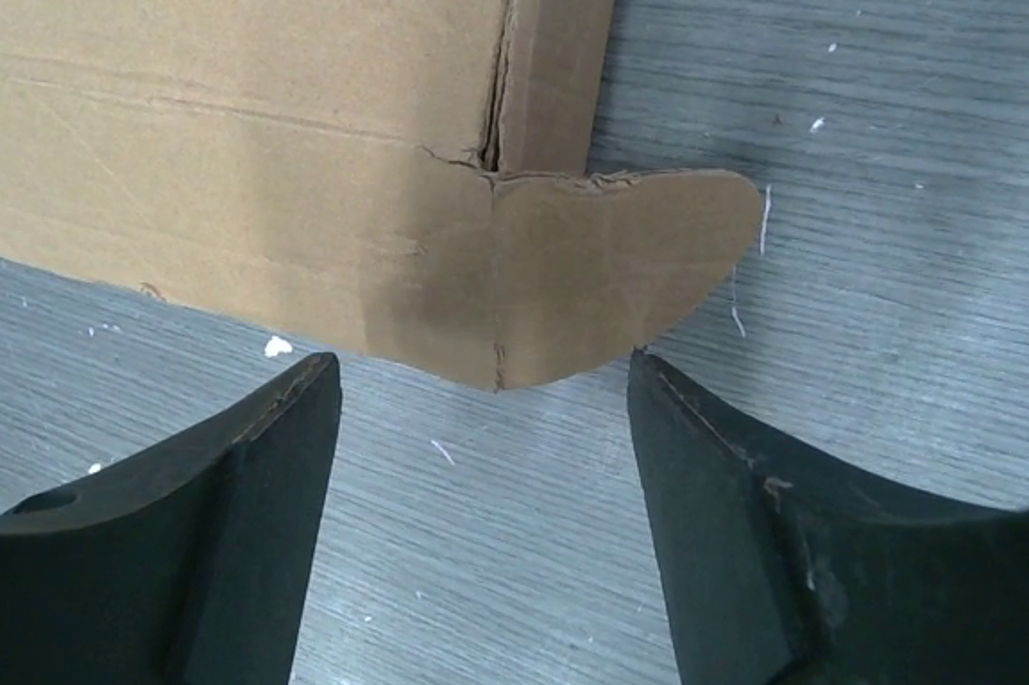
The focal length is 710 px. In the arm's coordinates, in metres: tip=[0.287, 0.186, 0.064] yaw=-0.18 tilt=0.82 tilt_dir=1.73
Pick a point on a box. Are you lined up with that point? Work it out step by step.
Box: pixel (272, 84)
Spot straight below the gripper: (477, 364)
Gap right in the picture ≈ -0.039 m
Gap up in the picture ≈ 0.058 m
Picture right, in the arm's axes = (cos(yaw), sin(yaw)) = (cos(-0.18), sin(-0.18)) = (0.984, -0.179)
Picture up, in the arm's axes = (-sin(yaw), cos(yaw)) = (0.179, 0.984)
Move = gap right * picture right + gap up * picture up = -0.039 * (0.984, -0.179) + 0.058 * (0.179, 0.984) = (-0.028, 0.064) m
New position = tip + move = (0.287, 0.186) + (-0.028, 0.064) = (0.259, 0.250) m
Distance to move = sqrt((-0.028)^2 + 0.064^2) = 0.070 m
Lined up (within 0.02 m)? 0.070 >= 0.02, so no
